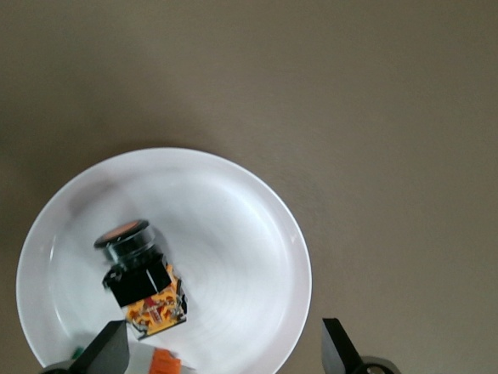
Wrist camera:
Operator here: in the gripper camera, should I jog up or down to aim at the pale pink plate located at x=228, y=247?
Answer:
up
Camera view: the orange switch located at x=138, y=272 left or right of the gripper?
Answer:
left
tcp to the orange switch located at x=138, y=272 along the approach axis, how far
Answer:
approx. 3.1 cm
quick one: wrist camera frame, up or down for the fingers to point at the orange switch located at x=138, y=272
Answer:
up
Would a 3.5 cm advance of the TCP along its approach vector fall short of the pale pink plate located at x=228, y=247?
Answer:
yep
